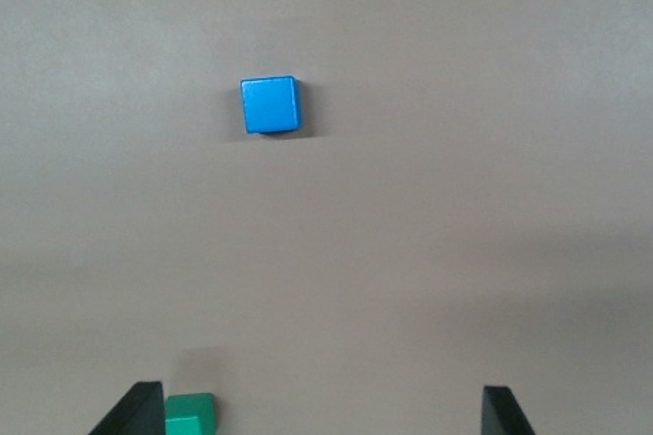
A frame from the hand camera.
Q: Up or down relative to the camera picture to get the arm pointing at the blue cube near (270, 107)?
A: up
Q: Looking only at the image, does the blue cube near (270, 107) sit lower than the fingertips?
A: no
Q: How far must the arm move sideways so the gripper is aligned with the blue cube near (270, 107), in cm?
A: 7.4 centimeters left
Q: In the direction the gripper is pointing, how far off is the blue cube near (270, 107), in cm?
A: roughly 35.9 centimeters
